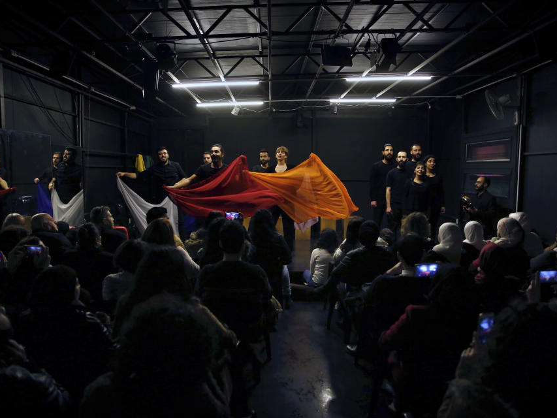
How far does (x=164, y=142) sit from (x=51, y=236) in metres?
8.94

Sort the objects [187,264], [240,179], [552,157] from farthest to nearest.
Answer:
[552,157] → [240,179] → [187,264]

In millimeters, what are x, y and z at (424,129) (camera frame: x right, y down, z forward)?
(4425, -2401, 10629)

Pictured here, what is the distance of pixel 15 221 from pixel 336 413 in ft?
11.3

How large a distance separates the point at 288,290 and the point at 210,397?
270 cm

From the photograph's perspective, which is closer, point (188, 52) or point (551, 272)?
point (551, 272)

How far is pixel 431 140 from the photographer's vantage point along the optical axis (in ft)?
34.2

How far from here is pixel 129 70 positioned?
25.5 feet

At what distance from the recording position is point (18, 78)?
5.42m

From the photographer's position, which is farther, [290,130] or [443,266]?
[290,130]

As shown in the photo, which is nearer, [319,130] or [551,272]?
[551,272]

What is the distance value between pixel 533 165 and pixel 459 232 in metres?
4.55

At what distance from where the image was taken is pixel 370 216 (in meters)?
10.7

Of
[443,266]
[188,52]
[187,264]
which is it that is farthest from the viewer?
[188,52]

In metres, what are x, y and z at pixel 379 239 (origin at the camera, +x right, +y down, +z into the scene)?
(1.03, 0.31, 3.57)

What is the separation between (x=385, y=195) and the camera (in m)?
6.12

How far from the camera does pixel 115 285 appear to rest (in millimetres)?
2245

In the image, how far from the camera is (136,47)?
21.0ft

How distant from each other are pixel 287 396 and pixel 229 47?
6429 millimetres

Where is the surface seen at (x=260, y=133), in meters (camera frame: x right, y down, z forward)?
(-0.55, -2.36, 11.00)

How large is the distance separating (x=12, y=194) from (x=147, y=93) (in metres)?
2.44

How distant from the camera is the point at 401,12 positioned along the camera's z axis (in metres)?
5.64

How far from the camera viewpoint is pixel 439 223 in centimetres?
950
